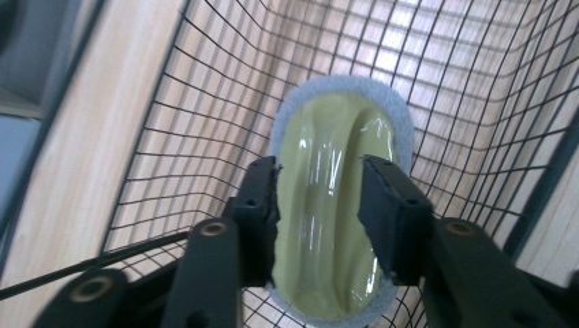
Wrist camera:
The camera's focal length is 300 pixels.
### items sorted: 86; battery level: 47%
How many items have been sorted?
86 items have been sorted.

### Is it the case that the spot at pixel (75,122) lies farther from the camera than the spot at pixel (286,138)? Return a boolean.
True

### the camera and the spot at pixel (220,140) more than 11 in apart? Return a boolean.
False

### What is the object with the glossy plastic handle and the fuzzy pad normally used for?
It is normally used for scrubbing surfaces clean.

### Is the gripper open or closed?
The gripper is open.

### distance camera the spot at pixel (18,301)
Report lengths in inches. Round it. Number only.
11

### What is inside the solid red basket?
The basket is black wire mesh, not solid red; a scrubber is in it.

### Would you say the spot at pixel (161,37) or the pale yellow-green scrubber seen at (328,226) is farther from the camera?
spot at pixel (161,37)

